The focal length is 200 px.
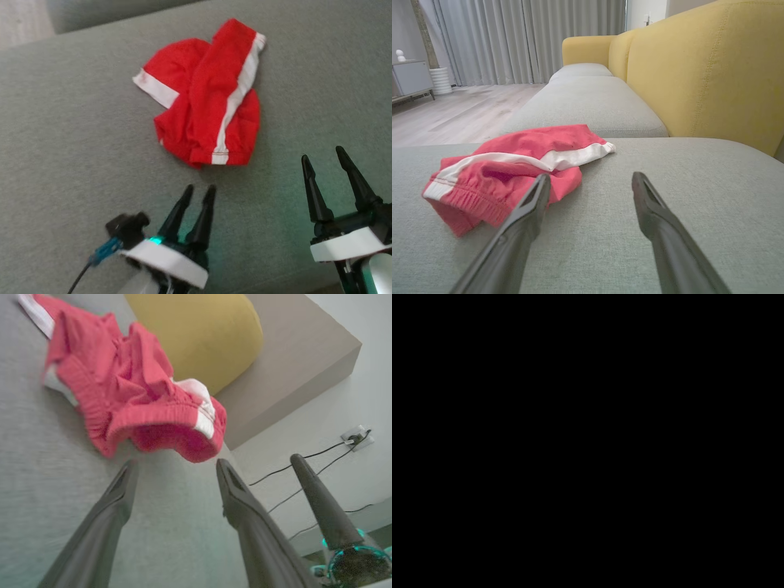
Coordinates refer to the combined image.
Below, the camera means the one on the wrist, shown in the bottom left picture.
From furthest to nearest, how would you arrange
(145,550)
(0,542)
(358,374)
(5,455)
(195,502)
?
(358,374) > (195,502) > (145,550) > (5,455) > (0,542)

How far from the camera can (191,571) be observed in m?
0.202

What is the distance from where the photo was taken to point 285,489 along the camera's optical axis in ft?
2.833

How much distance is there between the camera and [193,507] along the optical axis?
0.277m

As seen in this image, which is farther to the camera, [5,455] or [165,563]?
[165,563]

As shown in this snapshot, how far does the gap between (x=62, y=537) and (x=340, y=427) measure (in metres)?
0.949

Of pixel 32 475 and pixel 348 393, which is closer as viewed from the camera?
pixel 32 475

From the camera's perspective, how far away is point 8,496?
9.6 centimetres

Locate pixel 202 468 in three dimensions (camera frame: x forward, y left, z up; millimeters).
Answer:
(403, -13, -56)

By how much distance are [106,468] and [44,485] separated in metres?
0.057

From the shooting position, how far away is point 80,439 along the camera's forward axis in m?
0.161

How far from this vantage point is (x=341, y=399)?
81.1cm

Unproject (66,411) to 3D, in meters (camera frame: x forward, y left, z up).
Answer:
(0.164, 0.113, 0.026)

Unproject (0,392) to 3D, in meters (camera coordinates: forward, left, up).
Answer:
(0.122, 0.135, 0.034)

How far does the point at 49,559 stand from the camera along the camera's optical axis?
0.321 ft

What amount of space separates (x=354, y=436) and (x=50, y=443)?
0.952m

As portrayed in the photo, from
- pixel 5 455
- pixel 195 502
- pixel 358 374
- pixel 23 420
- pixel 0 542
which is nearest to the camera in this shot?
pixel 0 542

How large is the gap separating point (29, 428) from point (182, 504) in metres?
0.186

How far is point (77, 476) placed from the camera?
13.9 centimetres

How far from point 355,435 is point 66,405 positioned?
3.078ft

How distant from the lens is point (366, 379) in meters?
0.787

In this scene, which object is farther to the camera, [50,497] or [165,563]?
[165,563]
